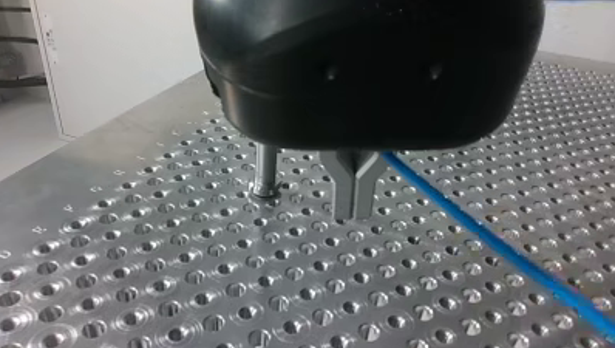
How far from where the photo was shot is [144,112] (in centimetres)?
35.3

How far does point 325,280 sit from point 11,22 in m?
1.986

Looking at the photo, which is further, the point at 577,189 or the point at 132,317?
the point at 577,189

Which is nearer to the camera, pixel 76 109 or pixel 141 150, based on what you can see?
pixel 141 150

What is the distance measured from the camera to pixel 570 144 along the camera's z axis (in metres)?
0.374

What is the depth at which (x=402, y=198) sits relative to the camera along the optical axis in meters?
0.282

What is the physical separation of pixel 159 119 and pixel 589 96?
424 millimetres

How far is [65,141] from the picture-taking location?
166.3 centimetres

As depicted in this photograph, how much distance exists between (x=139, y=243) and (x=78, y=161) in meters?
0.091

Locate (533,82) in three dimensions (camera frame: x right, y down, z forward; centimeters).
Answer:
(24.3, -9.8, 50.4)

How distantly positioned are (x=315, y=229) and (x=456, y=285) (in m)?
0.077

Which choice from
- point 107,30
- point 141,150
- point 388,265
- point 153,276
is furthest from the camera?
point 107,30

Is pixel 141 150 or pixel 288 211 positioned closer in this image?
pixel 288 211

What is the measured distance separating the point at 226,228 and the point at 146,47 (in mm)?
1285

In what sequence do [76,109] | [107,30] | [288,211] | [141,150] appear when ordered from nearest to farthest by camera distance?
[288,211] → [141,150] → [107,30] → [76,109]

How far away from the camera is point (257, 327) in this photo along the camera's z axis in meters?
0.190

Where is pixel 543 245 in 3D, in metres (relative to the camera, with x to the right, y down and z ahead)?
(0.129, 0.039, 0.255)

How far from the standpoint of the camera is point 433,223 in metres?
0.263

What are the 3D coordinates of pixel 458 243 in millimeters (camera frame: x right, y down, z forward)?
(80, 37, 249)

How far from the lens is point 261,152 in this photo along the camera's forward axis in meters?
0.257

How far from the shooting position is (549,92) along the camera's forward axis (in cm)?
48.1

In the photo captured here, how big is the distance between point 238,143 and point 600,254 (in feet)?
0.749

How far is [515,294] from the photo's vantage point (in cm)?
21.9
